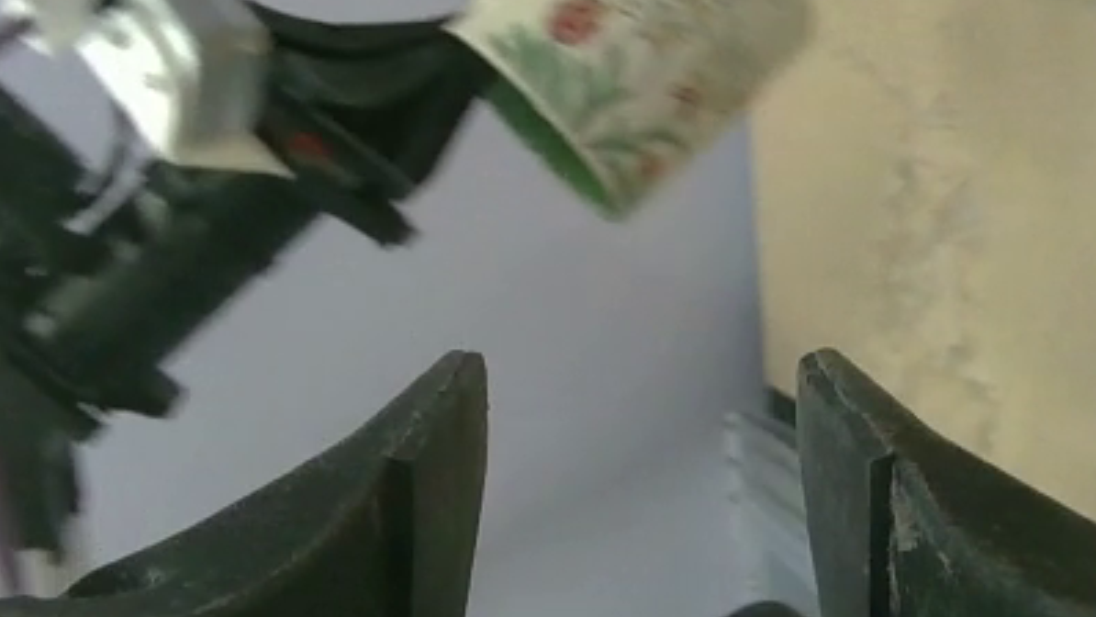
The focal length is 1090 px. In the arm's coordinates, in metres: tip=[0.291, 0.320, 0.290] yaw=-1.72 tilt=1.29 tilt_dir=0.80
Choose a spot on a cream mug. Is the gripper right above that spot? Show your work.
Cream mug: at (631, 39)
Where the gripper would land: right of the picture
Error right in the picture ≈ -0.245 m
Error up in the picture ≈ 0.019 m
Picture right, in the arm's axes = (cos(yaw), sin(yaw)) = (cos(-1.72), sin(-1.72)) = (-0.149, -0.989)
Picture up, in the arm's axes = (-sin(yaw), cos(yaw)) = (0.989, -0.149)
Move = error right * picture right + error up * picture up = -0.245 * (-0.149, -0.989) + 0.019 * (0.989, -0.149) = (0.055, 0.239) m
Goal = tip + move = (0.291, 0.320) + (0.055, 0.239) = (0.346, 0.559) m
Length of the move = sqrt(0.055^2 + 0.239^2) = 0.245 m
Lined up (within 0.02 m)? 0.245 >= 0.02, so no
